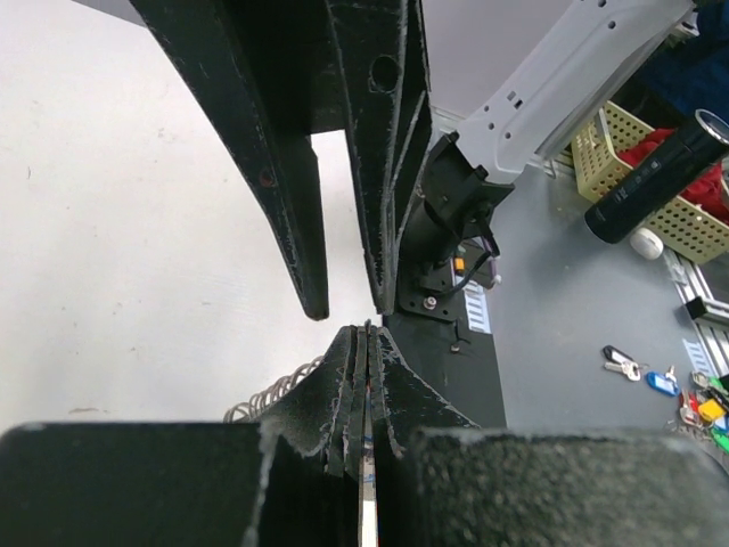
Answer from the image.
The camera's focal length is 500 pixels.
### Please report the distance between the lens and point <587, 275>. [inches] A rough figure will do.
Somewhere near 27 in.

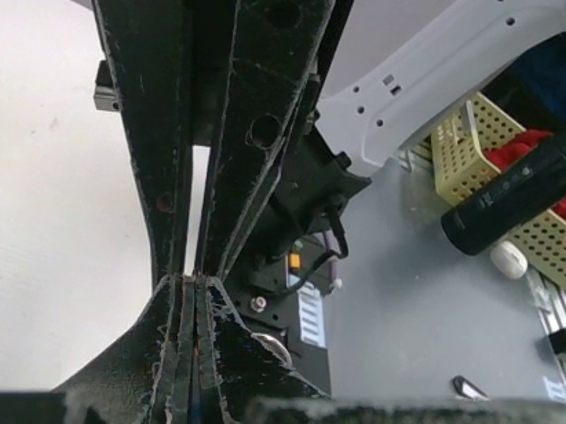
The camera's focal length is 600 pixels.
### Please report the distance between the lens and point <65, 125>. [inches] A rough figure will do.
Somewhere near 21 in.

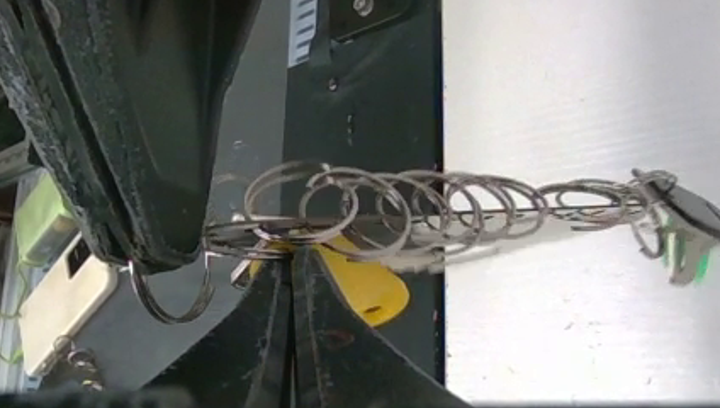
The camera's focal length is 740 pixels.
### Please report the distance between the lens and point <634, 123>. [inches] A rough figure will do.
Somewhere near 14 in.

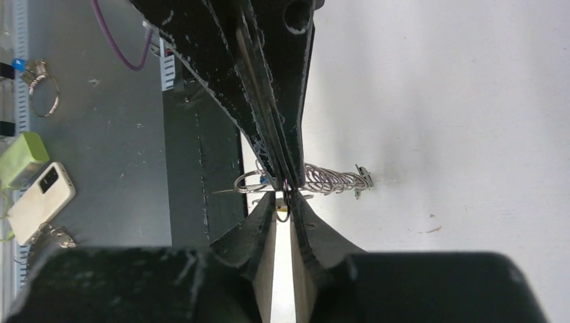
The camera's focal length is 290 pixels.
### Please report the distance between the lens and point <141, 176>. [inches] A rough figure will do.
Somewhere near 19 in.

